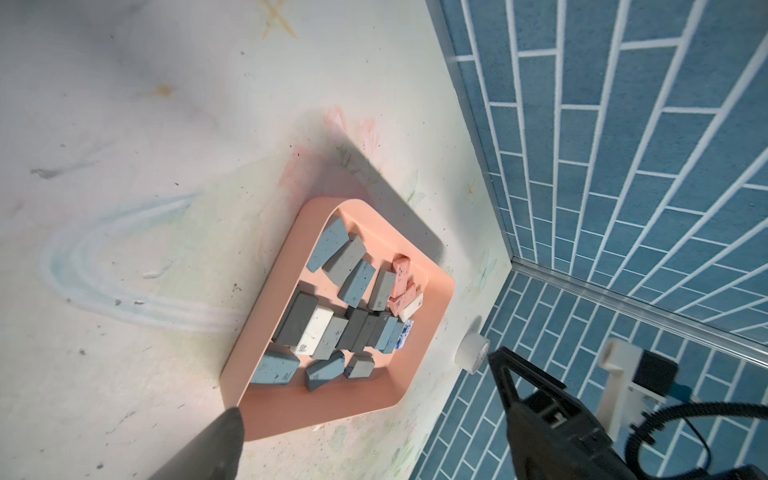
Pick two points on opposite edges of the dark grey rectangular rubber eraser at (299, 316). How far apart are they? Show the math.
Physical size: about 4.5 cm
Edge pixels: (285, 344), (310, 295)
Size in the image = sqrt((310 - 285)^2 + (344 - 295)^2) = 55 px
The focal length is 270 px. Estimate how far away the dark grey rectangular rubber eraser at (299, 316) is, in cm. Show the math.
Depth = focal length * physical size / size in the image = 270 * 4.5 / 55 = 22.1 cm
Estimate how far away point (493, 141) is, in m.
0.409
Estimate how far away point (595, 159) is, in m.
0.339
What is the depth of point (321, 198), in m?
0.208
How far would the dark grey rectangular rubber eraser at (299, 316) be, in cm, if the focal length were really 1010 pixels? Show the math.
Depth = focal length * physical size / size in the image = 1010 * 4.5 / 55 = 82.6 cm
